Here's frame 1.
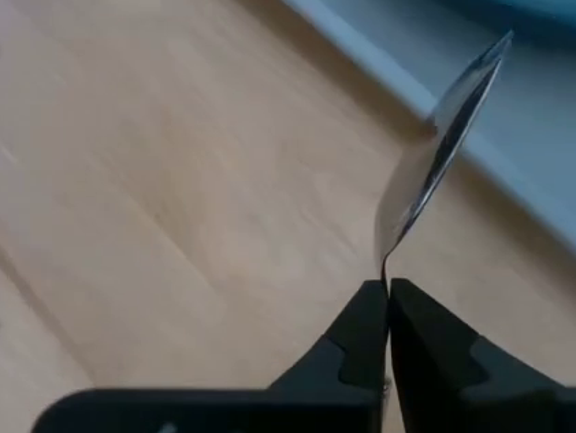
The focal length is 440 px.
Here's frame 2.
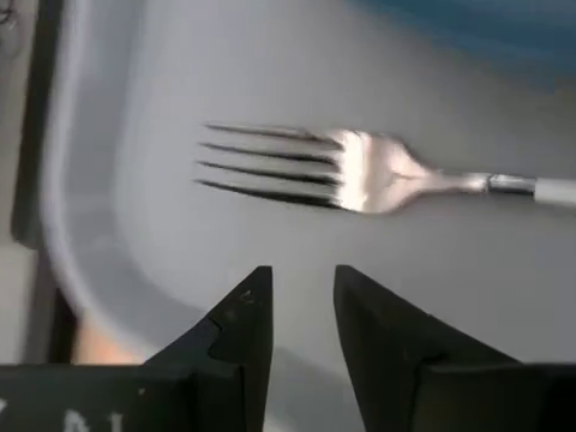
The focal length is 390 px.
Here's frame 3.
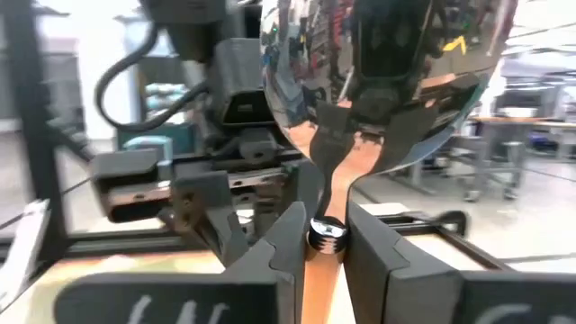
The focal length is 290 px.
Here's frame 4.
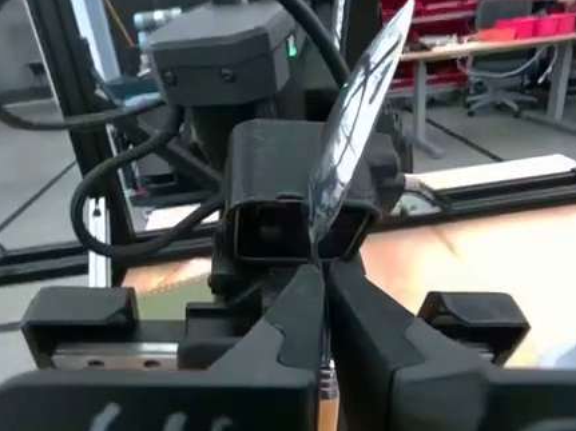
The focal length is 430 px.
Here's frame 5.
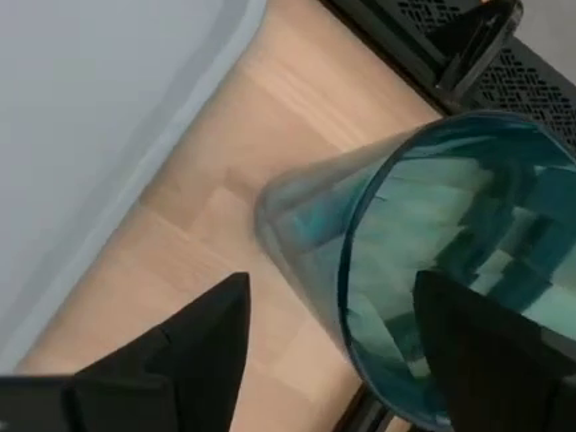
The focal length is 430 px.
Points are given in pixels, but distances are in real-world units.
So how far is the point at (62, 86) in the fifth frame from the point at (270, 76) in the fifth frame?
104 mm.
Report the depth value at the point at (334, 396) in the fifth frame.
272 mm.
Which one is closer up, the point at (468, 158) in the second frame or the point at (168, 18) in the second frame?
The point at (468, 158) in the second frame.
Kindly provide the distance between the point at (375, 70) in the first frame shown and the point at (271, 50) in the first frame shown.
47 mm.
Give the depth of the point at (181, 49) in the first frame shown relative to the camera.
200 mm.
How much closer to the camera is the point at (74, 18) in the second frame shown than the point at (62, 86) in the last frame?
57 mm.
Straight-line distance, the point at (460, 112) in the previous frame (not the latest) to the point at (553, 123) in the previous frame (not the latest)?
760 mm.
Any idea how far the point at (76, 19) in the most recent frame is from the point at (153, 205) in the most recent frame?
96 mm.
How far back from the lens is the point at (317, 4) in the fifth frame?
236 mm.
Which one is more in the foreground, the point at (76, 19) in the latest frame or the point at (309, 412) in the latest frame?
The point at (76, 19) in the latest frame.
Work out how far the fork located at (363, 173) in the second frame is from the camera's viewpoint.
124 mm.
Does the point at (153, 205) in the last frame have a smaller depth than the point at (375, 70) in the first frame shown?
No.
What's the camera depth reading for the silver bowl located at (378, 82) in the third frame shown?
68 mm.
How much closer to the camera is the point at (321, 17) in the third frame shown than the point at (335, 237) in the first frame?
97 mm.
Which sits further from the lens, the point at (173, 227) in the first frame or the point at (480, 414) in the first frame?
The point at (173, 227) in the first frame.
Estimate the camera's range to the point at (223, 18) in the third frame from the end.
185 mm.
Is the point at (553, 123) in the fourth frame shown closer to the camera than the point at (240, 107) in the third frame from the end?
No.
